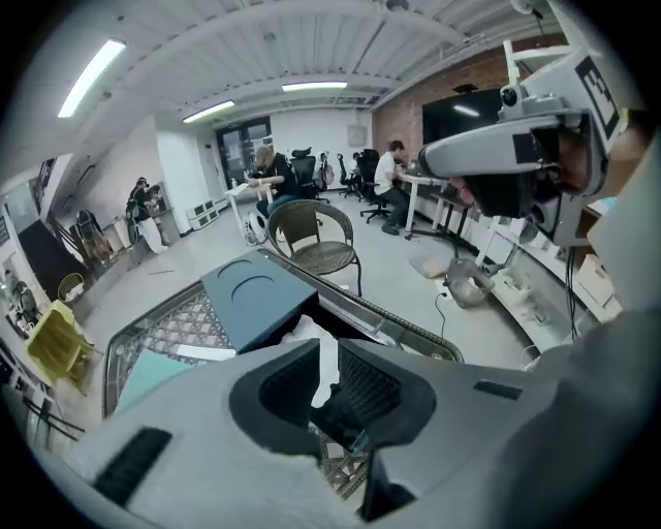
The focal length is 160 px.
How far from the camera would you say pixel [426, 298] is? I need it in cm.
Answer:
113.4 centimetres
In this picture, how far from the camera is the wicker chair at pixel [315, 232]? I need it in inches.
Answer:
44.4 inches
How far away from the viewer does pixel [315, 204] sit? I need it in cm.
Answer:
105.8 centimetres
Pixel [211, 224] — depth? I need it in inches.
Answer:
123.5 inches
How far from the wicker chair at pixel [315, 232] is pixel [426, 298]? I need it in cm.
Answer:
101.6 centimetres
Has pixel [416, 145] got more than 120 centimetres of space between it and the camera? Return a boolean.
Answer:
true
